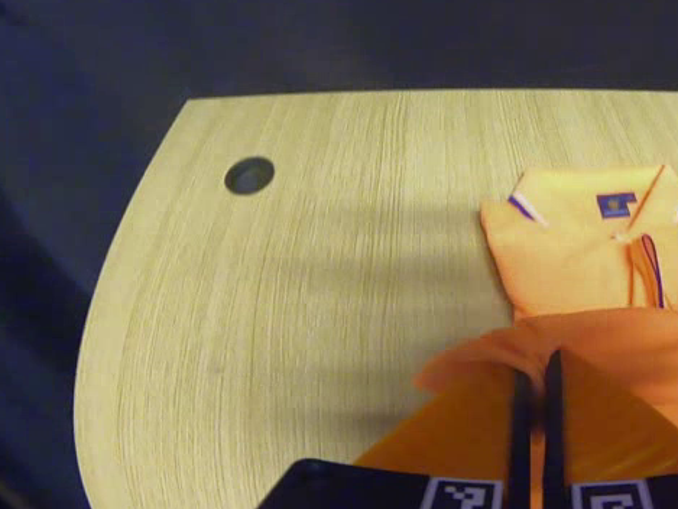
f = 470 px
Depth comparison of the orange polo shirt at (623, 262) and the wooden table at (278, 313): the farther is the wooden table.
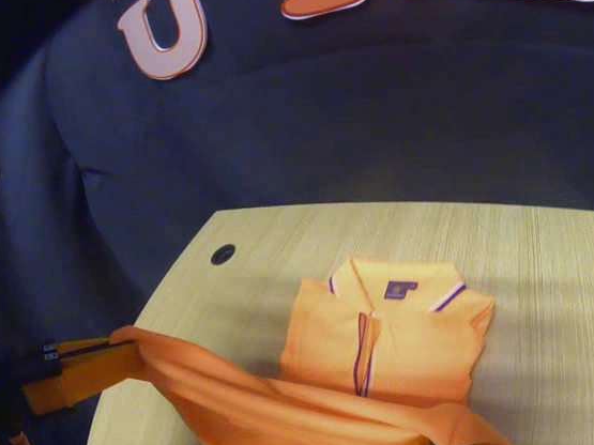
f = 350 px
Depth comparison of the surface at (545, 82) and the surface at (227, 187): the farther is the surface at (227, 187).
